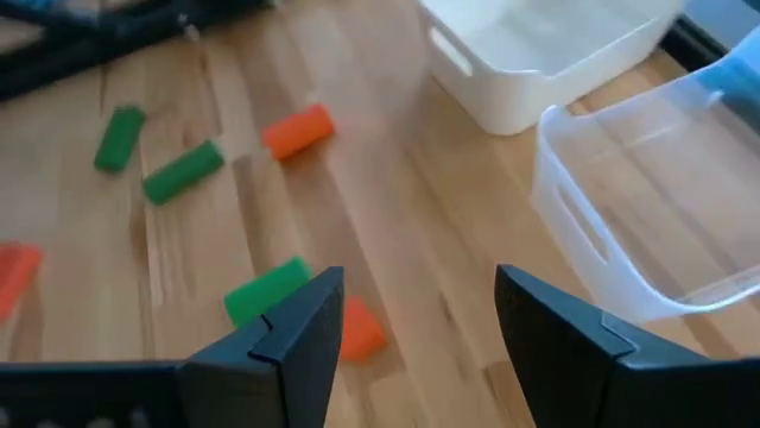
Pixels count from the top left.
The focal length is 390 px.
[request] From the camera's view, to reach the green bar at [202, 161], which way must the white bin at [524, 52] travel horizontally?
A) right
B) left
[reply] B)
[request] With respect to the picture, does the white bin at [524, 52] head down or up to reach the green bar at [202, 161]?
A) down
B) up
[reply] A)
